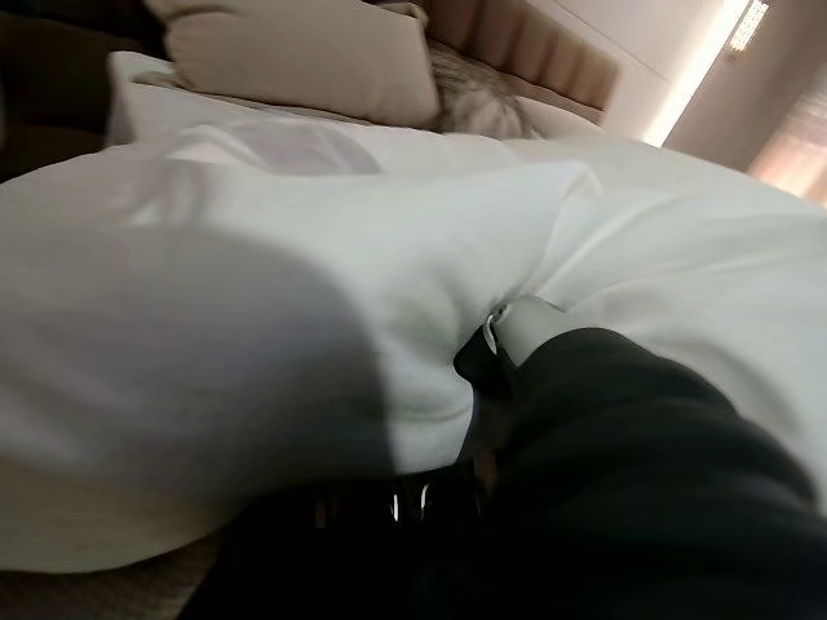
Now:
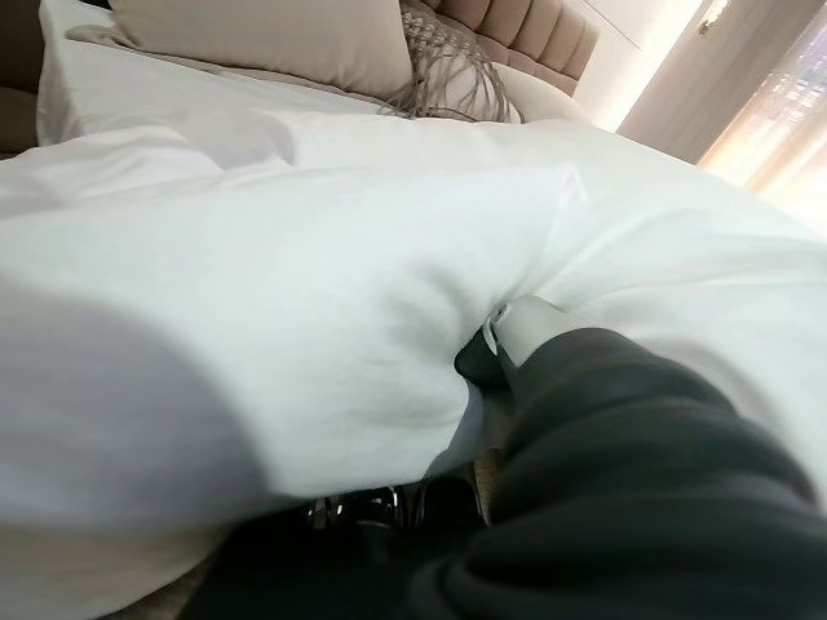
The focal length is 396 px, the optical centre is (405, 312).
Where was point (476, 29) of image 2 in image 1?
[500, 68]
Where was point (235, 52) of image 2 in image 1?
[277, 92]
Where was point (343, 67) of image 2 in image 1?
[374, 103]
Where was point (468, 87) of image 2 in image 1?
[492, 117]
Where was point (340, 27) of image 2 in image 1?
[371, 68]
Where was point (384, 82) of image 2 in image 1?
[412, 115]
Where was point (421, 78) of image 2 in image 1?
[447, 110]
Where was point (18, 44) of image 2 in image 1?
[91, 93]
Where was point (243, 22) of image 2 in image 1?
[285, 66]
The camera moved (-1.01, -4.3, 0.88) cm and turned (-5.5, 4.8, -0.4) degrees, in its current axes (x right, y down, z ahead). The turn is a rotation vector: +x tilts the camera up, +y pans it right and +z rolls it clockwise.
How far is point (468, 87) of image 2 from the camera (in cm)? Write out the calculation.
Match in image 1: (492, 117)
Lens distortion: small
Without the rotation = (492, 117) rotated by (5.5, -4.8, 0.4) degrees = (463, 71)
Disparity in y = 71 − 87 = -16 px
Pixels from centre = 71 − 312 = -241 px
Depth = (focal length × move down − pixels from centre × move ahead) / disparity = (396 × (-4.3) − (-241) × 0.88) / (-16) = (-1702.8 − (-212.08)) / (-16) = -1490.72 / (-16) = 93.2 cm
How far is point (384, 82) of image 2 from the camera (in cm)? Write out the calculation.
Match in image 1: (412, 115)
Lens distortion: small
Without the rotation = (412, 115) rotated by (5.5, -4.8, 0.4) degrees = (380, 65)
Disparity in y = 65 − 82 = -17 px
Pixels from centre = 65 − 312 = -247 px
Depth = (focal length × move down − pixels from centre × move ahead) / disparity = (396 × (-4.3) − (-247) × 0.88) / (-17) = (-1702.8 − (-217.36)) / (-17) = -1485.44 / (-17) = 87.4 cm
